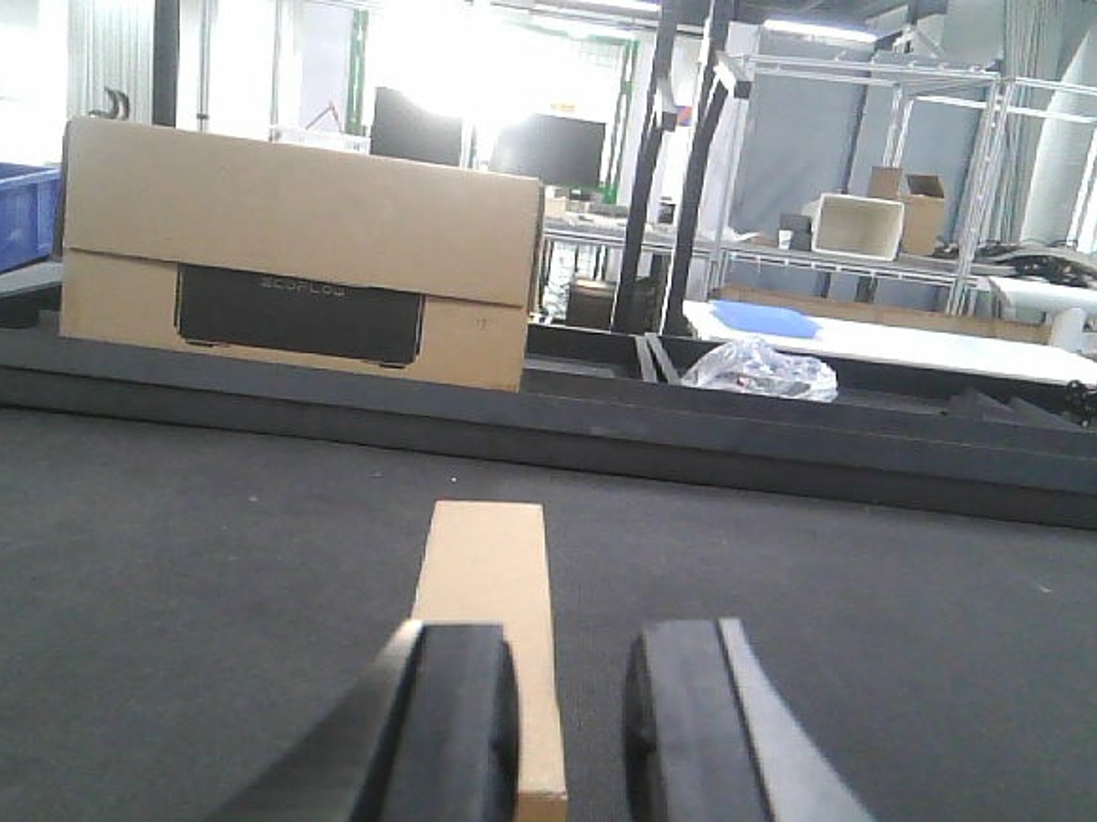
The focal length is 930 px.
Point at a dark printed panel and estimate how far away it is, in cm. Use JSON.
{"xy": [301, 316], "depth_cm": 97.8}
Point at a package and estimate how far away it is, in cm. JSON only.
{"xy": [488, 569], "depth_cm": 38.0}
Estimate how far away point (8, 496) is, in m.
0.76
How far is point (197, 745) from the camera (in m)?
0.49
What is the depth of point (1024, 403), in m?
2.03
